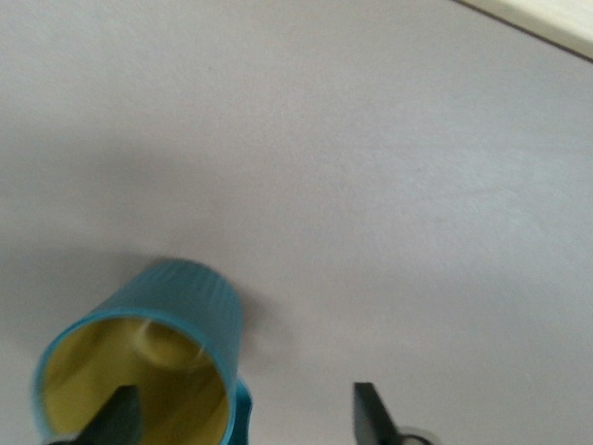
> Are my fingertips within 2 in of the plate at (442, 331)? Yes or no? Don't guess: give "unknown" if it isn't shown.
unknown
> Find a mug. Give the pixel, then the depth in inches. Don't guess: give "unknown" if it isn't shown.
(162, 360), 9.7 in
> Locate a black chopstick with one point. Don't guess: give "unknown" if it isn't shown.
unknown
